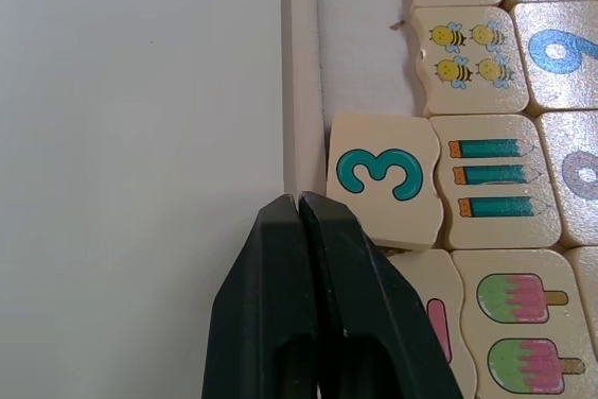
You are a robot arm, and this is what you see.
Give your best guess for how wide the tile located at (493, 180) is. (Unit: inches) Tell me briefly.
The span of the tile located at (493, 180) from edge to edge is 1.1 inches.
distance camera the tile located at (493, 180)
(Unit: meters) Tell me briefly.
Seen from the camera, the tile located at (493, 180) lies at a depth of 0.105 meters.
